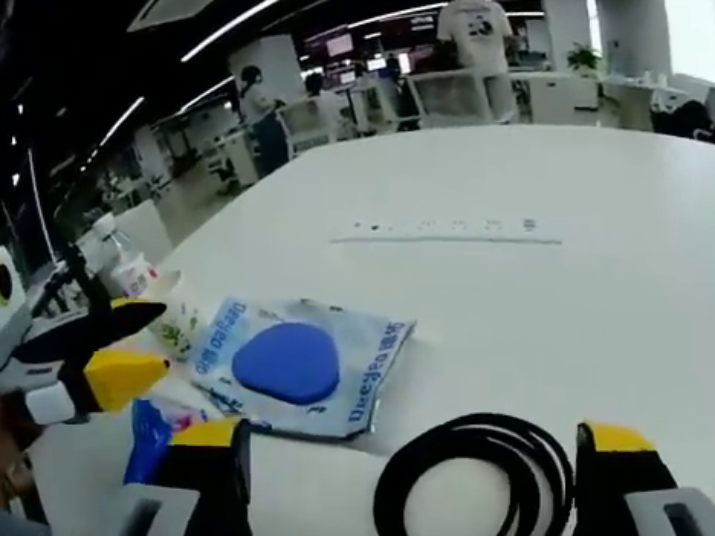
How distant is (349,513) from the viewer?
0.506 ft

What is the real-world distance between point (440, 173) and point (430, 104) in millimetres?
1443

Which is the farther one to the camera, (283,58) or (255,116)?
(283,58)

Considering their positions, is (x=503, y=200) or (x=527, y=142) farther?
(x=527, y=142)

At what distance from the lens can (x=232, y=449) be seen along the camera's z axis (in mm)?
82

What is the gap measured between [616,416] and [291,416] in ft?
0.75

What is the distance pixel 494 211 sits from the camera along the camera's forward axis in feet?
1.27

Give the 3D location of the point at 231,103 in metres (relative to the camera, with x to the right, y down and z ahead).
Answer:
(-2.554, -3.174, 5.343)

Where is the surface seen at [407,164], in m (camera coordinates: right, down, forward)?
(0.097, -0.215, 0.634)

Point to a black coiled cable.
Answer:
(478, 500)

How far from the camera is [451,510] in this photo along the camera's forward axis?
0.453 feet

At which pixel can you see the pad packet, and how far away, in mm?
(297, 362), 257 mm

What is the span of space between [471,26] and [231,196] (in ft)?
11.50

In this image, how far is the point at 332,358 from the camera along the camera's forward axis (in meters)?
0.25

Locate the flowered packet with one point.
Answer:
[152, 440]

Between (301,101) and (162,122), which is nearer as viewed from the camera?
(301,101)

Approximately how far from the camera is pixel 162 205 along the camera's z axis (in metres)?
4.71

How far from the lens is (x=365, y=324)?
26.6 centimetres

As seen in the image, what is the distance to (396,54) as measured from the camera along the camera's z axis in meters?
2.72

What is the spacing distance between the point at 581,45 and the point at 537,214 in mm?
3412
